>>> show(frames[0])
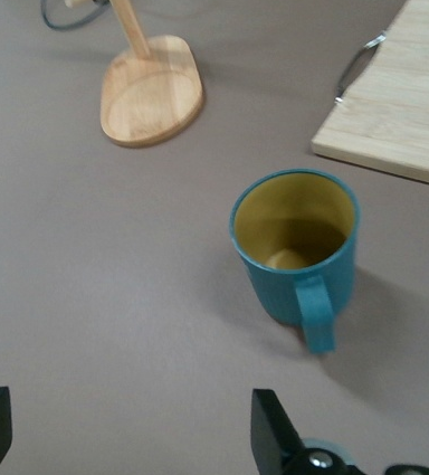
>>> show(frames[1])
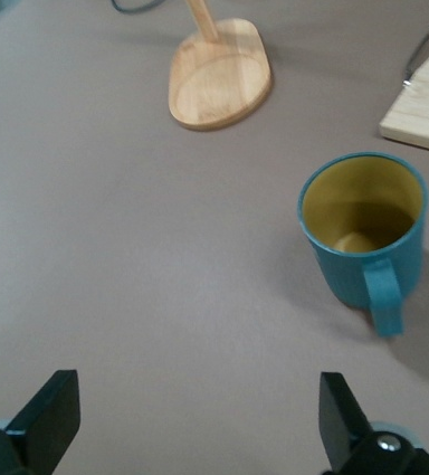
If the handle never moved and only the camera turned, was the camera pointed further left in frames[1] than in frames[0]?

yes

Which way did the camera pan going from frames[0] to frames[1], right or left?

left

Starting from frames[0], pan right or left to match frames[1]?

left

